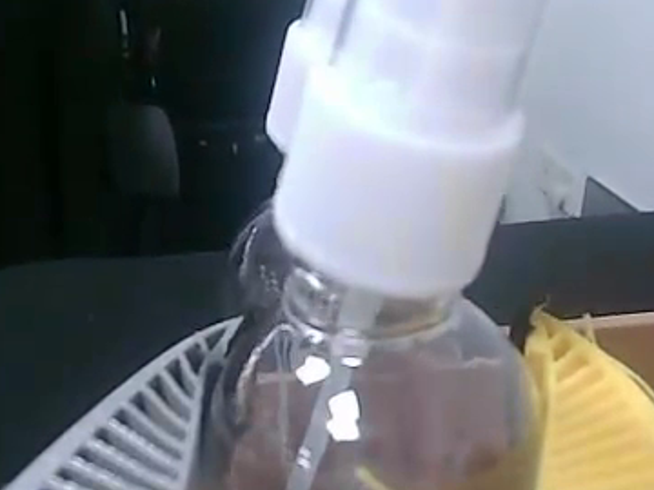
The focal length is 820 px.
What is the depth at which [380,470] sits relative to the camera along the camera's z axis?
0.318 feet

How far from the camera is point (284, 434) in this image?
0.324ft

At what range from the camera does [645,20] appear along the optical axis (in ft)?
3.78

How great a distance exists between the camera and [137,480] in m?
0.09

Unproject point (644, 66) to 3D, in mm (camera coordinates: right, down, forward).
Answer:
(462, -260, 1173)

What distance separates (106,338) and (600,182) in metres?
1.15

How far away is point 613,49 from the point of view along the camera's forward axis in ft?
4.10

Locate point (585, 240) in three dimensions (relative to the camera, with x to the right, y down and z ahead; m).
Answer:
(0.119, -0.002, 0.375)

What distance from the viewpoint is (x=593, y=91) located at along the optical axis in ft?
4.33

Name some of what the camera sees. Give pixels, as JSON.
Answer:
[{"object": "clear bottle", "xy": [347, 467]}]

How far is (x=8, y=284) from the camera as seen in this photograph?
35.8 centimetres

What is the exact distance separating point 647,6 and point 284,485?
1.21m

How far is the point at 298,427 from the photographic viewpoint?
98 millimetres

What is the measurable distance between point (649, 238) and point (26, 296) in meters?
0.27

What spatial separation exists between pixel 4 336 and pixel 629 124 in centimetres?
109.9

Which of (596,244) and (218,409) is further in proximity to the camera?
(596,244)
